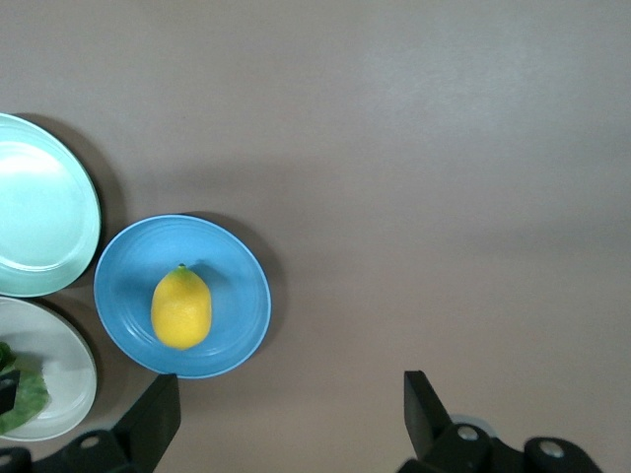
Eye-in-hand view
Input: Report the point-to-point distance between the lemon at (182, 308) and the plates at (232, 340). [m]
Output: 0.084
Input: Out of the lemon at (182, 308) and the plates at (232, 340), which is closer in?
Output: lemon
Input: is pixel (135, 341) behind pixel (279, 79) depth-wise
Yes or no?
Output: Yes.
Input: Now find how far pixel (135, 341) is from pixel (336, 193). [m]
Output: 0.286
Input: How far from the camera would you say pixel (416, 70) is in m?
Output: 0.374
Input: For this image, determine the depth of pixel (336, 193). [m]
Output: 0.408
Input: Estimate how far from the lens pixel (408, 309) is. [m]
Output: 0.441
